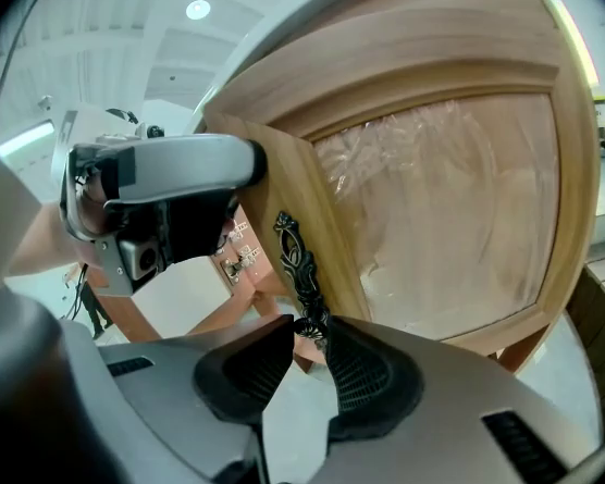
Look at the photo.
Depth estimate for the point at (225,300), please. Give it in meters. 0.354 meters
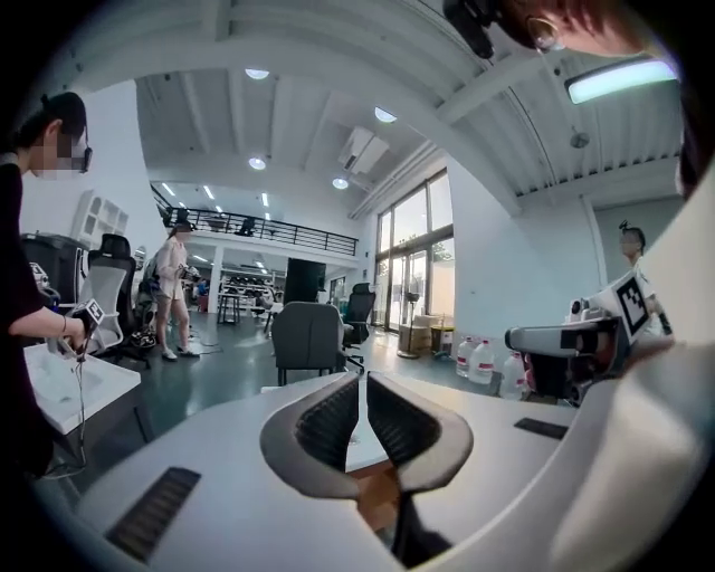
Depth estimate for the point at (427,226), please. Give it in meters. 4.206 meters
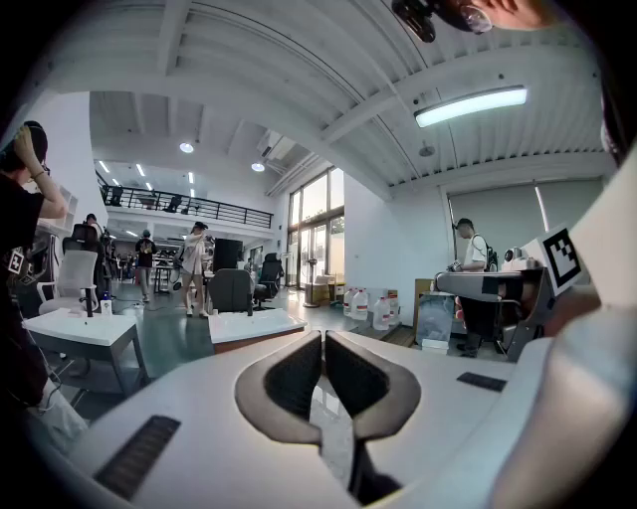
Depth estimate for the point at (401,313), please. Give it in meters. 2.652 meters
